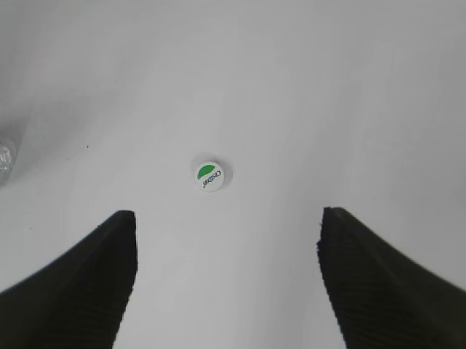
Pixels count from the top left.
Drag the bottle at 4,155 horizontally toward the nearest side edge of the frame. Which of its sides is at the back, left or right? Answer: right
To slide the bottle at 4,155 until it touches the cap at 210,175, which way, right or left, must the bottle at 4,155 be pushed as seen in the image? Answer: right
